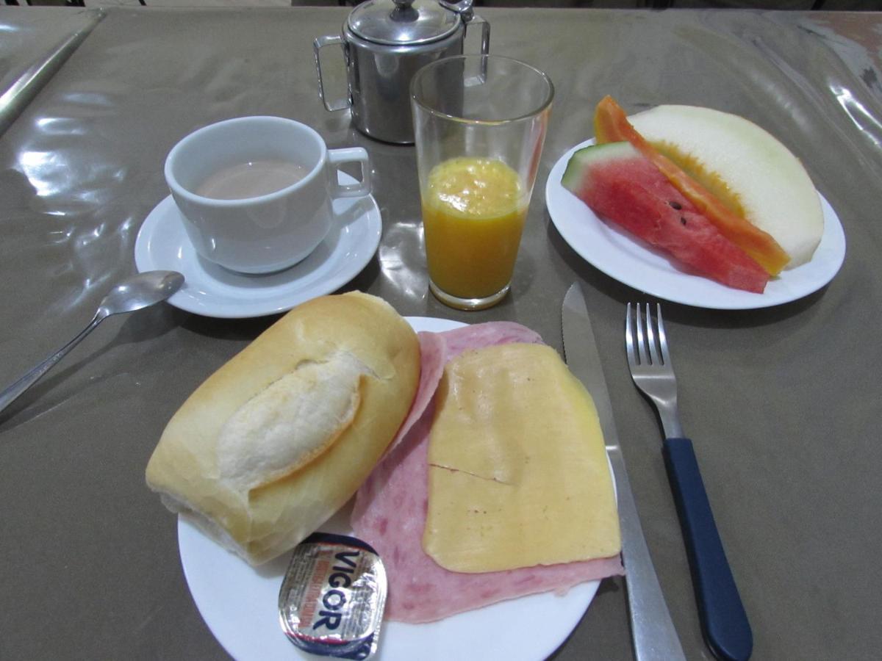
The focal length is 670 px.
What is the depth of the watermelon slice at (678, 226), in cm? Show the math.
Edge pixels: (588, 146), (754, 293)
Actual span ~ 14.3 cm
Apparent span = sqrt((754 - 588)**2 + (293 - 146)**2) = 222 px
Distance = focal length * actual span / apparent span = 670 * 14.3 / 222 = 43.2 cm
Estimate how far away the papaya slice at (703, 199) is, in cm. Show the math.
Edge pixels: (594, 112), (779, 272)
Actual span ~ 15.9 cm
Apparent span = sqrt((779 - 594)**2 + (272 - 112)**2) = 245 px
Distance = focal length * actual span / apparent span = 670 * 15.9 / 245 = 43.5 cm
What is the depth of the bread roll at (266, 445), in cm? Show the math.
Edge pixels: (194, 524), (403, 317)
Actual span ~ 12.5 cm
Apparent span = sqrt((403 - 194)**2 + (524 - 317)**2) = 294 px
Distance = focal length * actual span / apparent span = 670 * 12.5 / 294 = 28.5 cm
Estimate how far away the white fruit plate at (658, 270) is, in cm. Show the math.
Edge pixels: (545, 200), (839, 272)
Actual span ~ 18.5 cm
Apparent span = sqrt((839 - 545)**2 + (272 - 200)**2) = 303 px
Distance = focal length * actual span / apparent span = 670 * 18.5 / 303 = 40.9 cm
